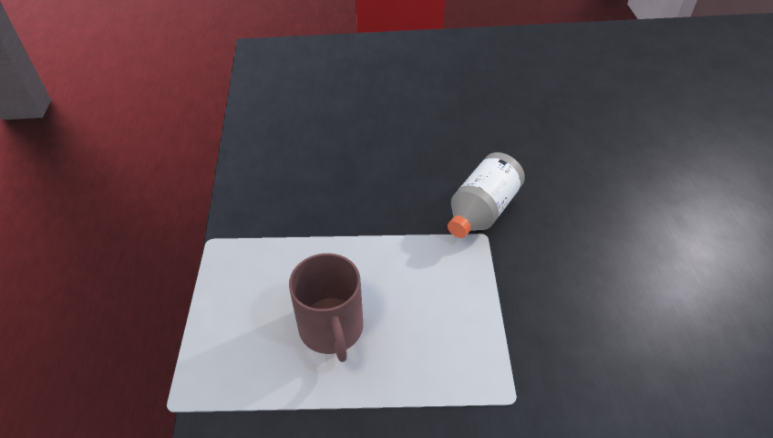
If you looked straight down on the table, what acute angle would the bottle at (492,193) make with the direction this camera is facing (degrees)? 35
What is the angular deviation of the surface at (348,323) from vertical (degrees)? 0
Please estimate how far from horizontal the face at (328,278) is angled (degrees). 90
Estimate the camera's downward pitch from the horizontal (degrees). 48
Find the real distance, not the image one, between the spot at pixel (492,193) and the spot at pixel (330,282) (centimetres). 26.0
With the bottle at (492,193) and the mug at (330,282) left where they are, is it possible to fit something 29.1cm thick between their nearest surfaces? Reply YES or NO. NO.
